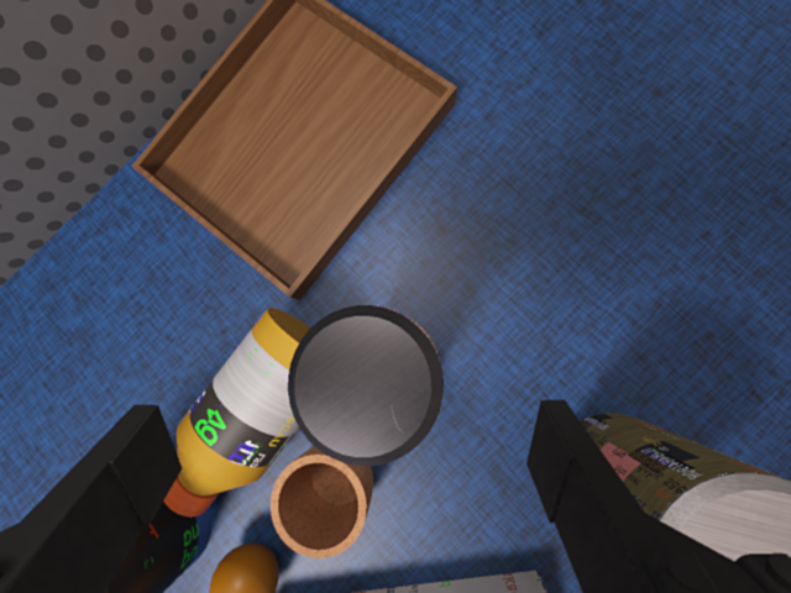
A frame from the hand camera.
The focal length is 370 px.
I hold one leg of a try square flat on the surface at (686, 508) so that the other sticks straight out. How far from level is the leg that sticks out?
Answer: 45 deg
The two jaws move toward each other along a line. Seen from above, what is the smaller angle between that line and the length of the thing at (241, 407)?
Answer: 52 deg
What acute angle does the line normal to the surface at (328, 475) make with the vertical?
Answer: 0 deg
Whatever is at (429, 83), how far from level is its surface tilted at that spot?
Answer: 86 deg
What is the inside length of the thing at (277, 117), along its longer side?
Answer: 173 millimetres
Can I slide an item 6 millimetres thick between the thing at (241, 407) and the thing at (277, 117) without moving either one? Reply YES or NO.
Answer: YES
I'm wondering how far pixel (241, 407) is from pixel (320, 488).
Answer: 90 millimetres
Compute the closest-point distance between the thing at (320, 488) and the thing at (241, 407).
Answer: 10 millimetres
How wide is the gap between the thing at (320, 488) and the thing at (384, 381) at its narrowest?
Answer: 34 millimetres
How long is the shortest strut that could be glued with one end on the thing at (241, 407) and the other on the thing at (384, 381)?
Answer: 4 millimetres
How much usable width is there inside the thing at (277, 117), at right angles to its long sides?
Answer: 148 millimetres
